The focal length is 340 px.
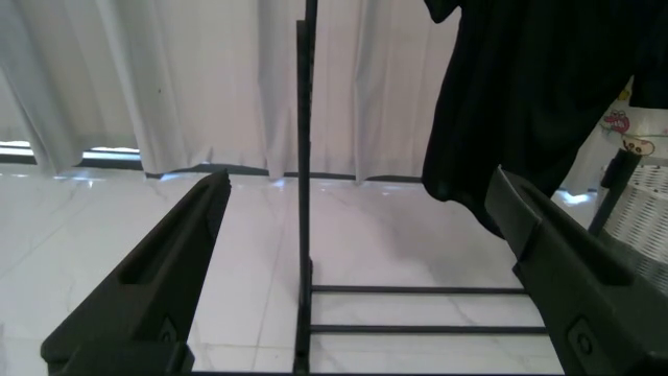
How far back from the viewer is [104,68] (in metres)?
1.403

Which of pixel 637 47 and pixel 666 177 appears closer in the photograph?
pixel 637 47

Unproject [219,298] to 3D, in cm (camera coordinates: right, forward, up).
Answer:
(-33.4, 99.2, -31.7)

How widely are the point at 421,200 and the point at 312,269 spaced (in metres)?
0.689

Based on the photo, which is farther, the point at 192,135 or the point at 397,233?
the point at 192,135

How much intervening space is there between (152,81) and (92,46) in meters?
0.253

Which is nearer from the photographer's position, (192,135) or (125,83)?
(125,83)

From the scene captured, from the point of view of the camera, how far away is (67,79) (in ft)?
4.721

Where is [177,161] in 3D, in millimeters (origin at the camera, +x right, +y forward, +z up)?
(-746, 1615, 141)

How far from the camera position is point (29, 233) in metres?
1.182

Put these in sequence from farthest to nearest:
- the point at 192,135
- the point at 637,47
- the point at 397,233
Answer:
1. the point at 192,135
2. the point at 397,233
3. the point at 637,47

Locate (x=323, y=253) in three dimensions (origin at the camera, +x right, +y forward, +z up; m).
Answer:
(-0.035, 1.191, -0.221)

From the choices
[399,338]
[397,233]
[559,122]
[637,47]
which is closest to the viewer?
[637,47]

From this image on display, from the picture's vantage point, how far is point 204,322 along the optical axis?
910 millimetres

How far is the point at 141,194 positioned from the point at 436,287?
49.42 inches

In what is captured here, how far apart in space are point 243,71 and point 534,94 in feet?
3.739

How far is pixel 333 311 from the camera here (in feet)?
3.194

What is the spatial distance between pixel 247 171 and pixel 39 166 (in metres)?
0.949

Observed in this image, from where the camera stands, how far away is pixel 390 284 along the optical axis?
1.077 m

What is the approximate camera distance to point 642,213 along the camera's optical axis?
73.7 centimetres

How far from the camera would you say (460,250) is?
1.251m

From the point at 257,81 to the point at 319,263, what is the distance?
809 millimetres

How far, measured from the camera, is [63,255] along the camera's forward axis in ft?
3.612
